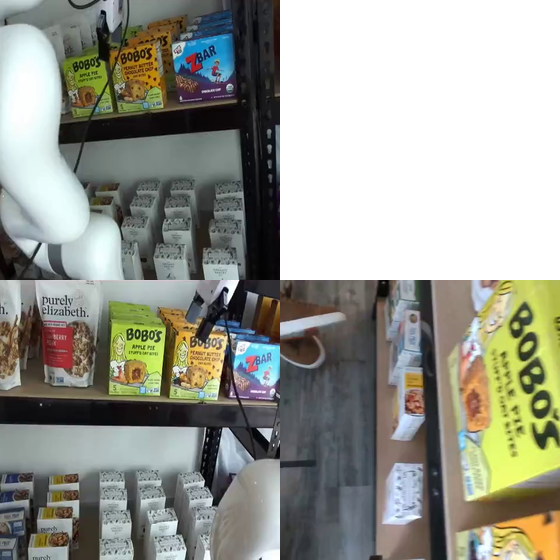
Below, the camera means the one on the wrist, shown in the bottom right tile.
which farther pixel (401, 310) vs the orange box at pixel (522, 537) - Pixel (401, 310)
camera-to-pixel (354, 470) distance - 1044 mm
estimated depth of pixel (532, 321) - 231 mm
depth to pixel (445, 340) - 392 mm
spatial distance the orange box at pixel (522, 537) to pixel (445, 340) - 246 mm
